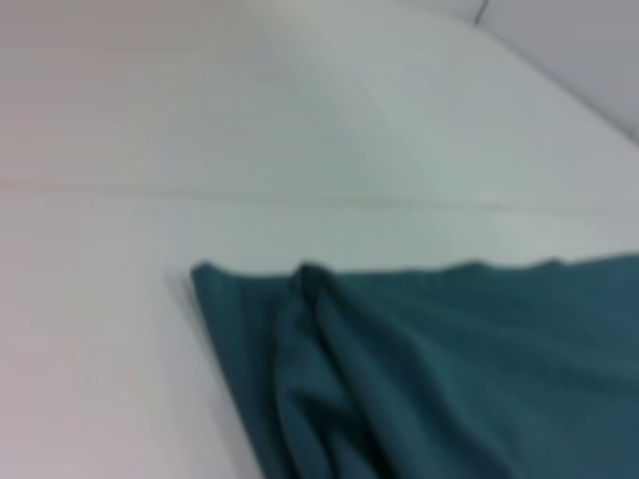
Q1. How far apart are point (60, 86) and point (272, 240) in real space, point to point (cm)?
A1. about 20.3 centimetres

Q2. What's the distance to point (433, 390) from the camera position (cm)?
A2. about 29.7 centimetres

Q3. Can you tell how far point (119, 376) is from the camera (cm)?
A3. about 27.3 centimetres

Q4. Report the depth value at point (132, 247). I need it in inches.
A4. about 13.5 inches

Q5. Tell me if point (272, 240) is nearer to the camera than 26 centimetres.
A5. nope

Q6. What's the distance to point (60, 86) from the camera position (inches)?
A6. about 17.7 inches

